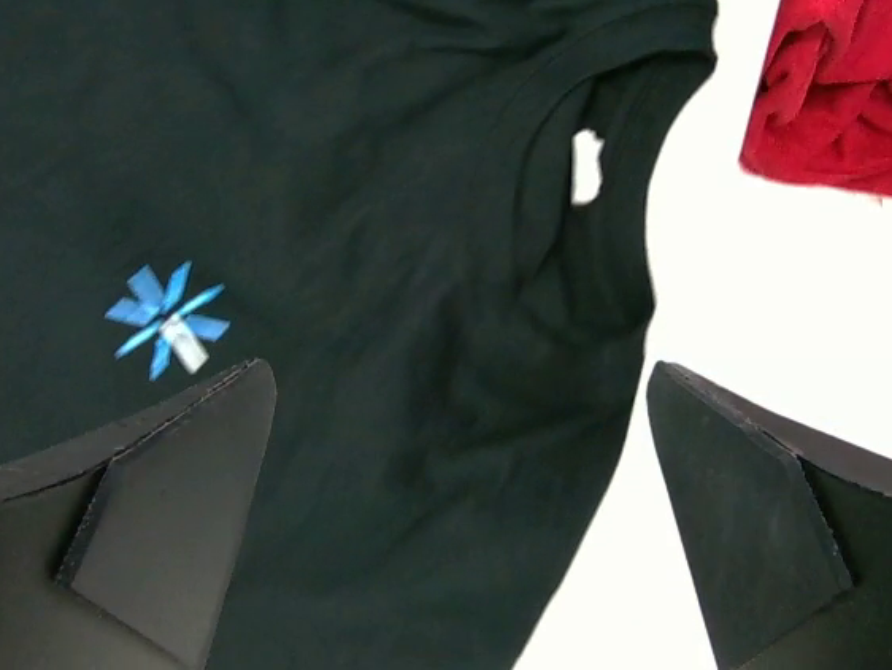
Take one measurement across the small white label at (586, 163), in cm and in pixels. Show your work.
Actual span ≈ 3.5 cm
Opposite edges: (585, 204), (588, 131)
Apparent span = √((588 - 585)² + (204 - 131)²) = 73 px
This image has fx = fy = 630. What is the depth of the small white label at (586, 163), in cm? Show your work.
Depth = focal length × actual span / apparent span = 630 × 3.5 / 73 = 30.2 cm
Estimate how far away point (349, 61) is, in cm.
29.9
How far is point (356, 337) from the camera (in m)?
0.305
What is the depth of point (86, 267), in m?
0.308
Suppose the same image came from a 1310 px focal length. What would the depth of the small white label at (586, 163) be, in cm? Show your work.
Depth = focal length × actual span / apparent span = 1310 × 3.5 / 73 = 62.8 cm
